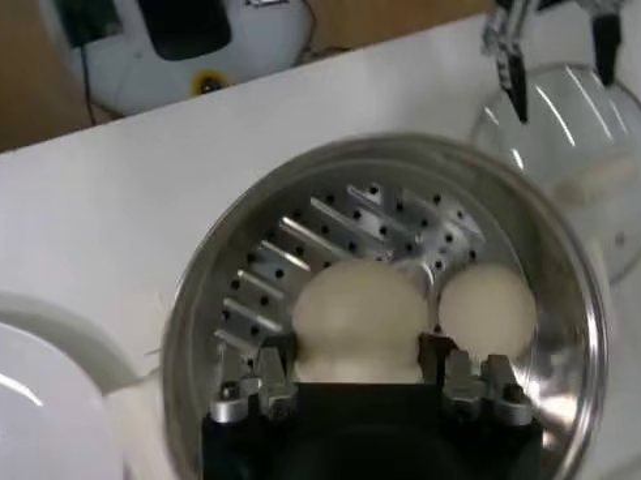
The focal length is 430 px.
the spot at pixel [500, 110]/the perforated tray near [345, 227] closer to camera = perforated tray near [345, 227]
Euclidean distance the spot at pixel [260, 200] to the perforated tray near [345, 227] (cm) = 7
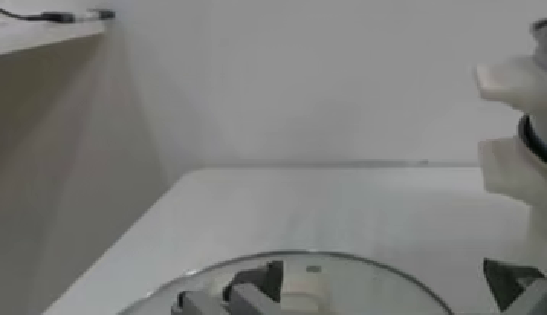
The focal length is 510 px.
the spot at pixel [446, 240]/the spot at pixel [433, 178] closer to camera = spot at pixel [446, 240]
Euclidean distance the spot at pixel [471, 262] to the spot at pixel [391, 240] (cm) = 8
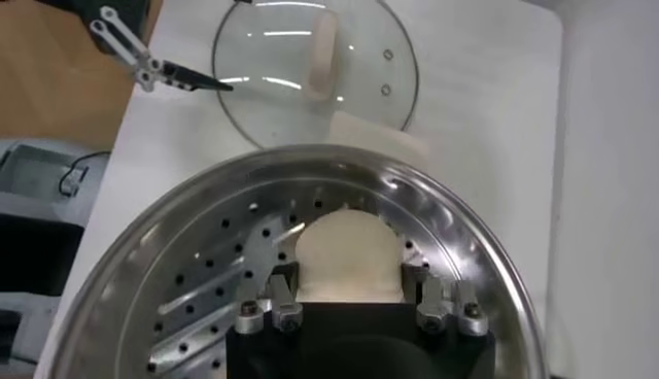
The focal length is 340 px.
the spot at pixel [116, 347]/the spot at pixel [282, 306] closer to camera = spot at pixel [282, 306]
Euclidean distance the bun near [347, 253] to the spot at pixel [392, 84] (cm) = 32
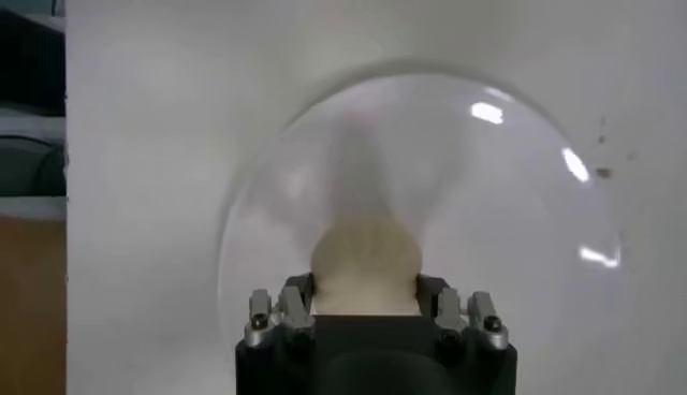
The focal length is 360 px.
Euclidean distance the spot at pixel [510, 238] to the spot at pixel [538, 221] (cm) = 3
